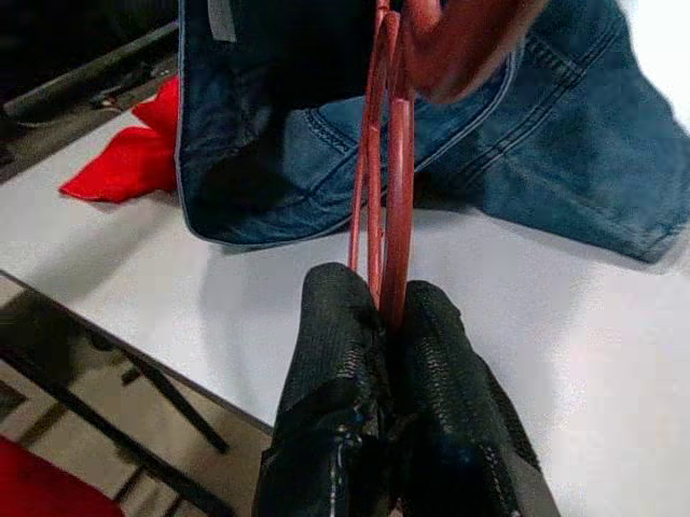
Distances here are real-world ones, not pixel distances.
Q: distance between the spot at <256, 168> and the spot at <544, 69>? -> About 0.194 m
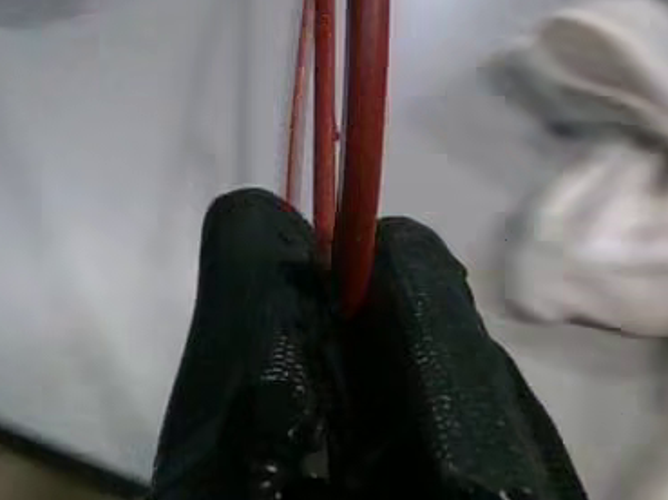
Q: distance between the spot at <652, 486> and the spot at <616, 272>? -> About 0.060 m
